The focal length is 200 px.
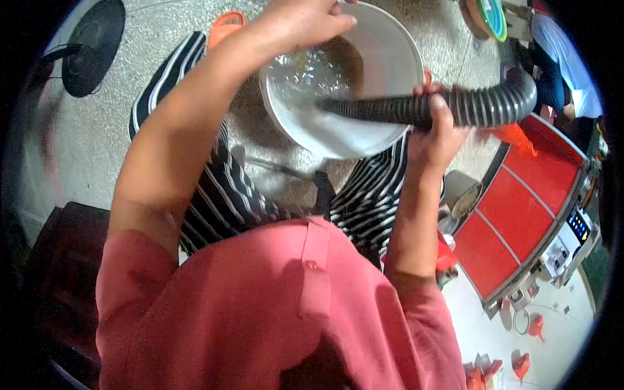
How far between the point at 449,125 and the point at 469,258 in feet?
6.82

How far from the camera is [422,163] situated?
0.687 ft

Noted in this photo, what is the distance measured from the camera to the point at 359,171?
54.0 cm

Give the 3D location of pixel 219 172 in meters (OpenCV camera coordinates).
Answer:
(-0.119, -0.040, 0.238)

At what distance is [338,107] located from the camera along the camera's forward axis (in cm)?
47.9

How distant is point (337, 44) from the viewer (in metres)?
0.40

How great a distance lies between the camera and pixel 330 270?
21.2cm

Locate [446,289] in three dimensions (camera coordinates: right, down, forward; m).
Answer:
(1.047, 0.664, 1.183)

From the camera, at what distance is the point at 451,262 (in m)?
0.63

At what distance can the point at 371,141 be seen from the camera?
37.9 centimetres

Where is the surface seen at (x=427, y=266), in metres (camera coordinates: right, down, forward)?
(0.179, 0.097, 0.259)

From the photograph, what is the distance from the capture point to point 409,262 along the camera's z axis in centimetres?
26.4

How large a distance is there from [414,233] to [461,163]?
1.09 metres

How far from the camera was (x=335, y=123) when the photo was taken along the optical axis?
1.506ft
